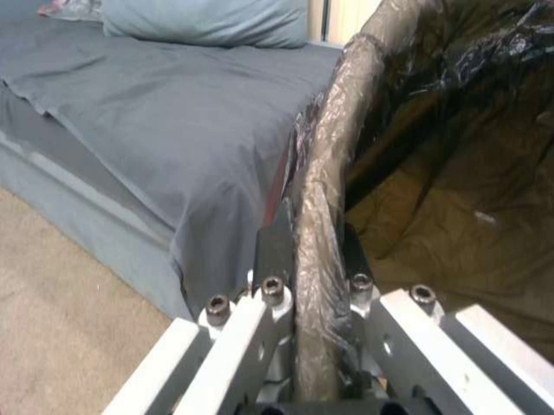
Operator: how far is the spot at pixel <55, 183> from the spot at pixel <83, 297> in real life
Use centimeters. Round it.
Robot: 19 cm
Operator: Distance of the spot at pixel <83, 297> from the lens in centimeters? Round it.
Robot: 59 cm
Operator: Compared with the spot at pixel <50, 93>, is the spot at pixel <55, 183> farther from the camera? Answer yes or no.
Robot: yes
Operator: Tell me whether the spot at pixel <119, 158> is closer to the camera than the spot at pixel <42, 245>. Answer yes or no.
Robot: yes
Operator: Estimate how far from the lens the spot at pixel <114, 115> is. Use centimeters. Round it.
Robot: 46 cm
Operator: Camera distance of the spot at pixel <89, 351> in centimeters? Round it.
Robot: 52 cm
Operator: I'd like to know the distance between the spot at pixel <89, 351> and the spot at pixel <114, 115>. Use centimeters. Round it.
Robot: 32 cm
